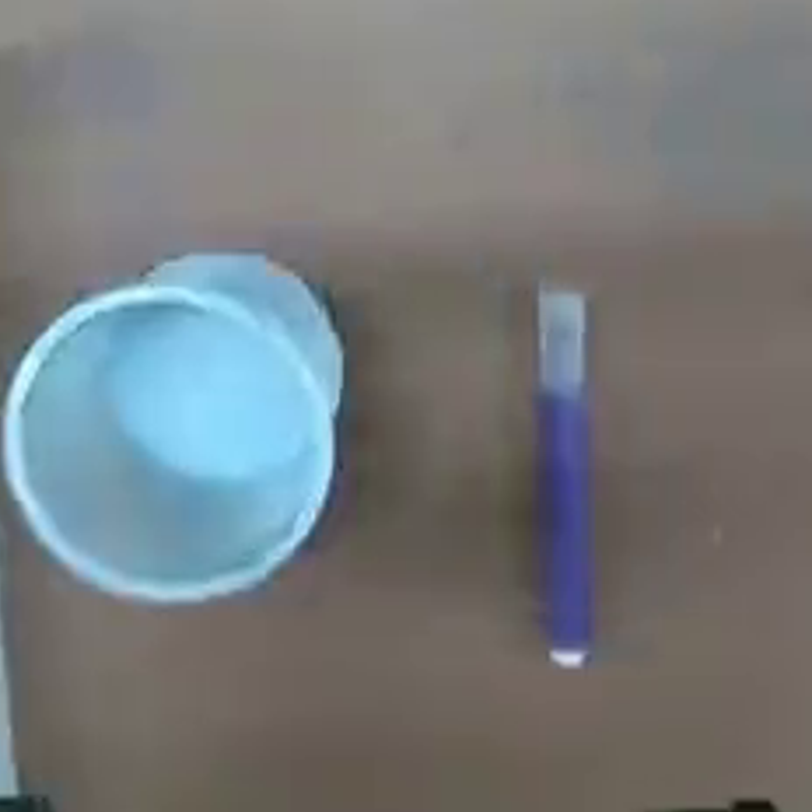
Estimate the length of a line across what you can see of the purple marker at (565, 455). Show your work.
True size ≈ 13.3 cm
Edge pixels: (565, 288), (565, 666)
Size in the image = 666 - 288 = 378 px
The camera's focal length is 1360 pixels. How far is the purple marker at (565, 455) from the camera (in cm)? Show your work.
Distance from the camera = focal length * true size / size in the image = 1360 * 13.3 / 378 = 47.9 cm
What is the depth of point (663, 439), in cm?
46.8
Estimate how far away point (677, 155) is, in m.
0.447
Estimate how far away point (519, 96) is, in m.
0.443
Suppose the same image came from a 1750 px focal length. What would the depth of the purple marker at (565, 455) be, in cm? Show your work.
Distance from the camera = focal length * true size / size in the image = 1750 * 13.3 / 378 = 61.6 cm
